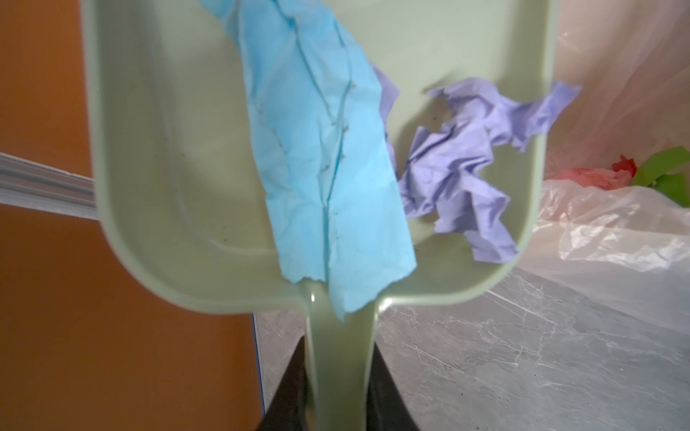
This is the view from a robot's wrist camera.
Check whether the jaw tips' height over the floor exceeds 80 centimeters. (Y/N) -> N
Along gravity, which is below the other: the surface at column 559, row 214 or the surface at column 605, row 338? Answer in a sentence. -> It's the surface at column 605, row 338.
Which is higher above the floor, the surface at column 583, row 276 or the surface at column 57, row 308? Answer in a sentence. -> It's the surface at column 57, row 308.
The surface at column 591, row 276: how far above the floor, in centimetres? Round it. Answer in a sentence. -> It's 25 centimeters up.
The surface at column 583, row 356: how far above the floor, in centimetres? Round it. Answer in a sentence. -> Its height is 0 centimeters.
